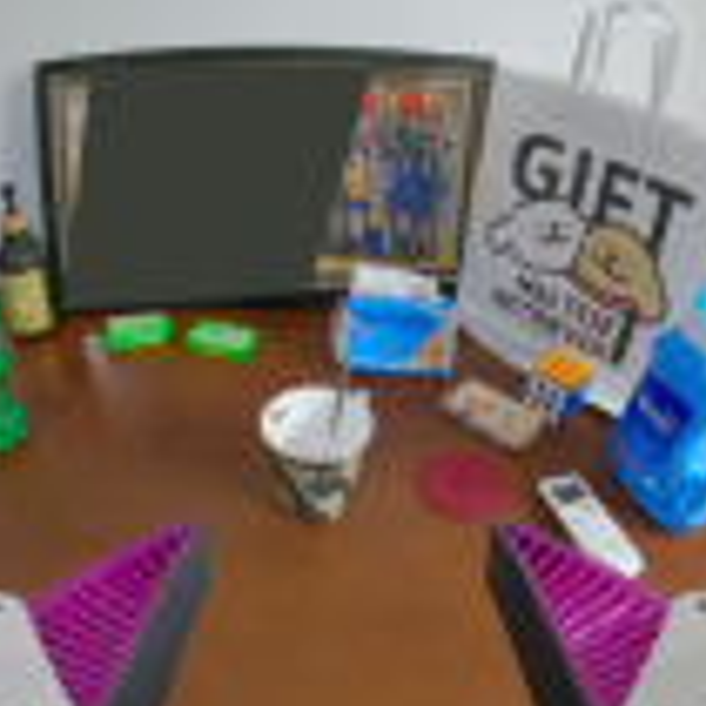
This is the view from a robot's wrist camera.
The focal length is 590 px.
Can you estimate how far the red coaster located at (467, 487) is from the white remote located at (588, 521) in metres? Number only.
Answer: 0.123
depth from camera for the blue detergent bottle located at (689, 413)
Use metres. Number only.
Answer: 0.469
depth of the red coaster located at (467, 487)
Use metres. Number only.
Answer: 0.558
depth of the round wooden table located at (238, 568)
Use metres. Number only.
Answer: 0.470
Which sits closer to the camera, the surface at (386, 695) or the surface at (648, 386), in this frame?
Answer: surface at (386, 695)
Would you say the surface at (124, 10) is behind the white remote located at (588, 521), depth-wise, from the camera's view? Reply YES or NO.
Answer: YES
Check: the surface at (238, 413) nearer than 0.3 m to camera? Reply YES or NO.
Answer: NO
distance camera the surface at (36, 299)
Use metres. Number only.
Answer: 0.682
